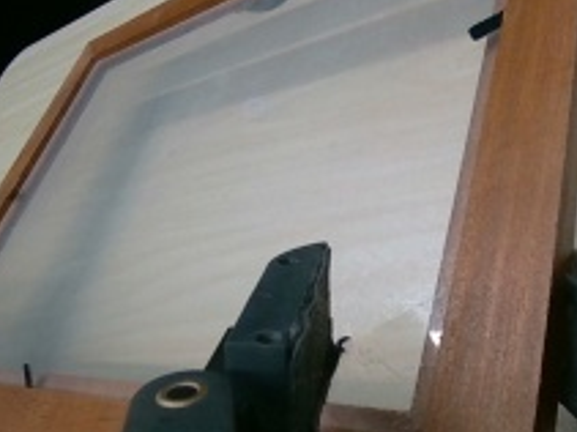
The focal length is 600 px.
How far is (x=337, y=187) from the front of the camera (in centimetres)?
20.4

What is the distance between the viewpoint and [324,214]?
0.661ft

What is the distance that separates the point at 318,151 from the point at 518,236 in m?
0.14

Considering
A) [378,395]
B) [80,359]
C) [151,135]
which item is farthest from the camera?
[151,135]

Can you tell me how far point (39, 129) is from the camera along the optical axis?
1.359ft

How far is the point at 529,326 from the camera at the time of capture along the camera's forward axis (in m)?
0.08

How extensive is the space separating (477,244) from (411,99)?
4.71 inches

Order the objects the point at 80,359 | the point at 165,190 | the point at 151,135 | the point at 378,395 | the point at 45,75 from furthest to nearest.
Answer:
the point at 45,75
the point at 151,135
the point at 165,190
the point at 80,359
the point at 378,395

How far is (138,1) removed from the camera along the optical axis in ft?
1.46

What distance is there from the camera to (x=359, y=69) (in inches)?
9.06

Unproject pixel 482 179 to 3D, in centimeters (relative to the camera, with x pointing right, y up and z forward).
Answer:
(3.3, 0.6, 9.7)

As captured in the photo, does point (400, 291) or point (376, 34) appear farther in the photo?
point (376, 34)

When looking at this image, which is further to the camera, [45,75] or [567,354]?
[45,75]

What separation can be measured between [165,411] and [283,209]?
15.4cm

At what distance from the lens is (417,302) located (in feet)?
0.52

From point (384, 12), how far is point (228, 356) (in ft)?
0.65

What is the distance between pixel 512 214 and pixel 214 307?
5.63 inches

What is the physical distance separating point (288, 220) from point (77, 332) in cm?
11.4

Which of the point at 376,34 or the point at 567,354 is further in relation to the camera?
the point at 376,34

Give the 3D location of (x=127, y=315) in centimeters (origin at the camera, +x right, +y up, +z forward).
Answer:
(-6.3, -4.0, 24.9)

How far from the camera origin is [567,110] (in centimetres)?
9.3

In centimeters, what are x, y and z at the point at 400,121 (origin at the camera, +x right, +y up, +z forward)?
(3.8, 3.2, 20.0)

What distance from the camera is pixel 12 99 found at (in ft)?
1.71
